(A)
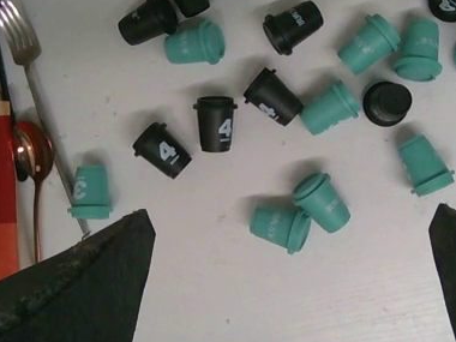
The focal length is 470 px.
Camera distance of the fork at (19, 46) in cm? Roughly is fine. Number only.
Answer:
43
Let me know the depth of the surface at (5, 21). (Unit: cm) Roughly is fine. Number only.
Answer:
43
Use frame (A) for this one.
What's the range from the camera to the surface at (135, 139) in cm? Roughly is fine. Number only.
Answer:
42
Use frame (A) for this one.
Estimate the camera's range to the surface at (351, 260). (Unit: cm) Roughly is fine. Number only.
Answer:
39
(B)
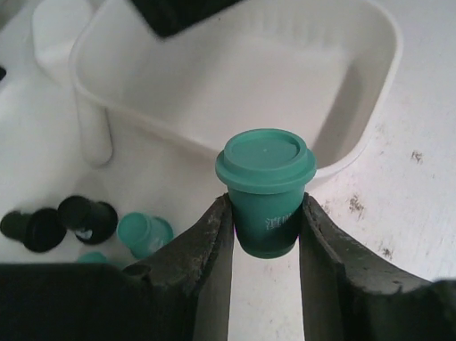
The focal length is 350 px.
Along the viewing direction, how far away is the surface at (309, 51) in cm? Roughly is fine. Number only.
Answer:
32
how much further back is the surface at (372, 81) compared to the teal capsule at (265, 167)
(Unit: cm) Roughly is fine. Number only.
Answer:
16
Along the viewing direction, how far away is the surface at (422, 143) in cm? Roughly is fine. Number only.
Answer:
27
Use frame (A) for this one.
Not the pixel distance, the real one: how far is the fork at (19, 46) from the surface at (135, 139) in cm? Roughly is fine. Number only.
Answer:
14
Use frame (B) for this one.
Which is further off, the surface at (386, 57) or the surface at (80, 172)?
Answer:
surface at (80, 172)
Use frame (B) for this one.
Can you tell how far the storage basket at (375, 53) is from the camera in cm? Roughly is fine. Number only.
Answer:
27
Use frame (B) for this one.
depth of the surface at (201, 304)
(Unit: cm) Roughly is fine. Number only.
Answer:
7
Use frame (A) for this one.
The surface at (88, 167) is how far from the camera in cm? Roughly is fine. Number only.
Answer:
41
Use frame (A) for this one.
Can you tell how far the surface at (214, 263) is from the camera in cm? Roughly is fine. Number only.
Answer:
41
